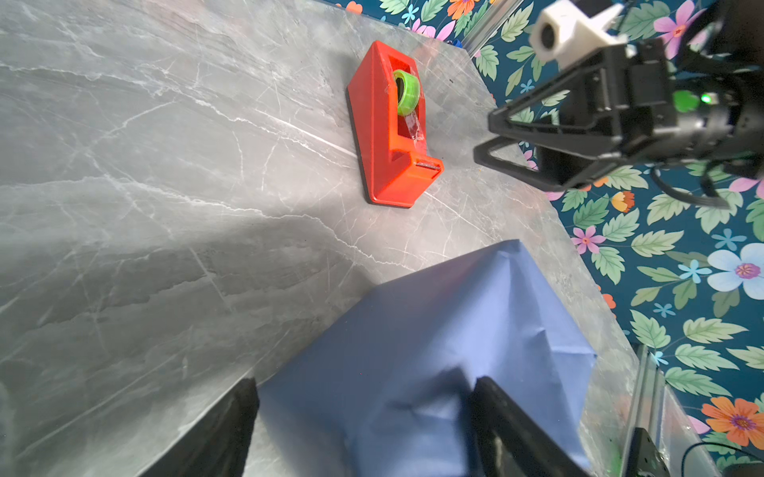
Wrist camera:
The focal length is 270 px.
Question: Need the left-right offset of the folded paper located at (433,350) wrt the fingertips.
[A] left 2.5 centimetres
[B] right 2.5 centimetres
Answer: B

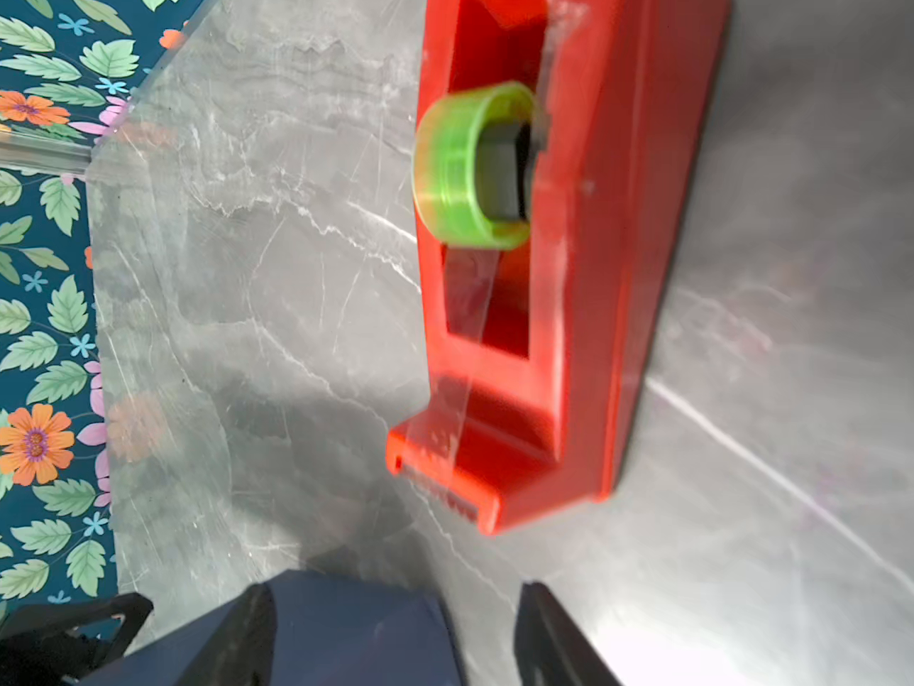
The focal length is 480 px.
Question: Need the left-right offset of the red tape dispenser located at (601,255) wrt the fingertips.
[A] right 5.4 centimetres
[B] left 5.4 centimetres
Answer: A

